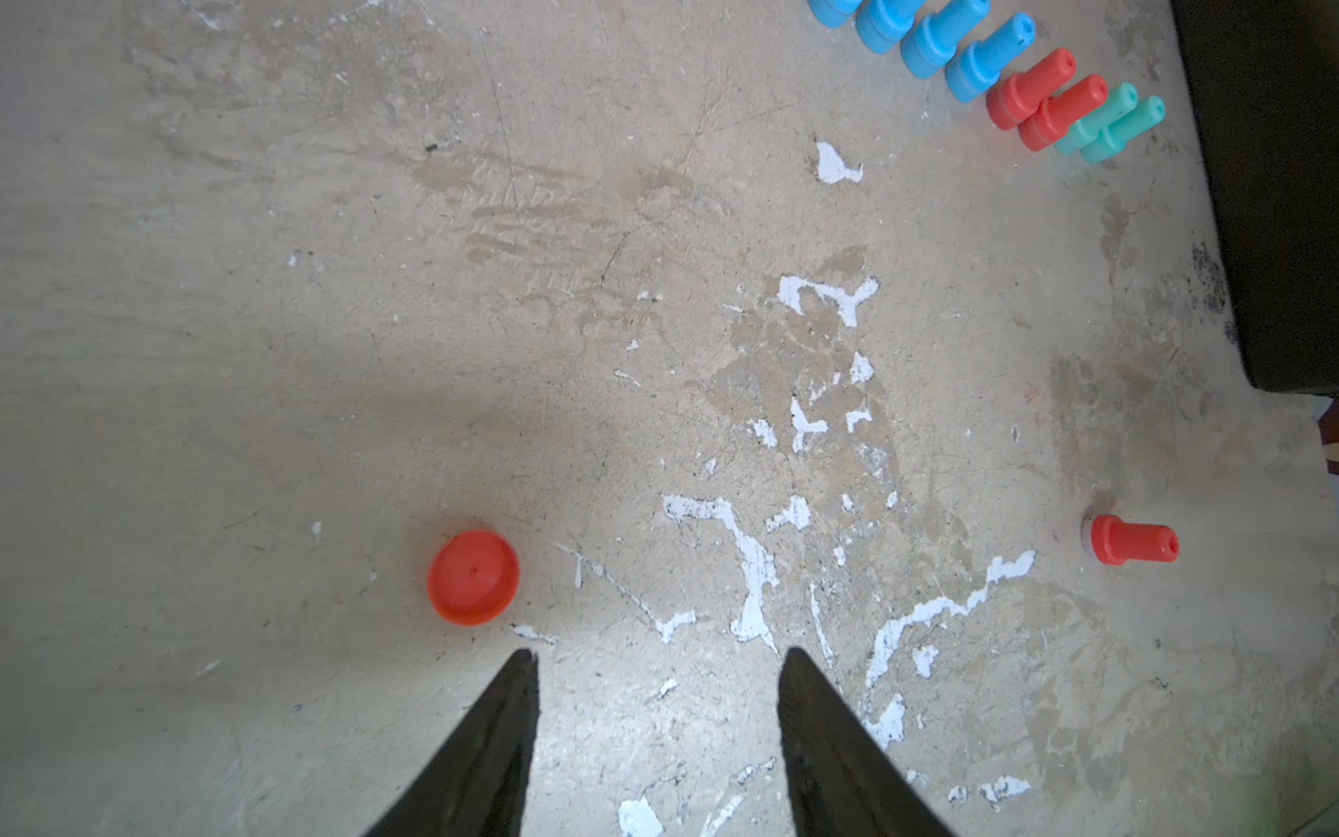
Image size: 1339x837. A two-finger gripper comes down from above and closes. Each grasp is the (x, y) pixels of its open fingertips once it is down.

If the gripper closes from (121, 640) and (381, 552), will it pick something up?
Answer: No

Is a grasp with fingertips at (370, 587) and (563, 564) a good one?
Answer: Yes

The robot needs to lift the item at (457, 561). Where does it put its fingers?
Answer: [[387, 589], [550, 565]]

